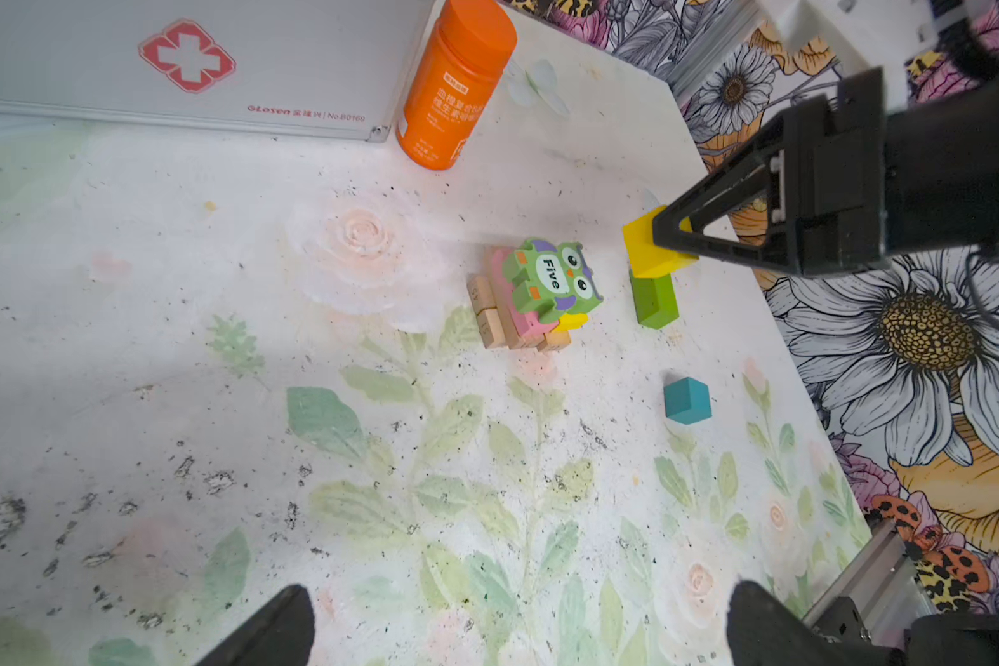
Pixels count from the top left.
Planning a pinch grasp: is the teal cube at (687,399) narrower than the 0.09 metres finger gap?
Yep

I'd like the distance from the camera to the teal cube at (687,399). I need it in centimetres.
The teal cube at (687,399) has a depth from the camera of 39.7 centimetres.

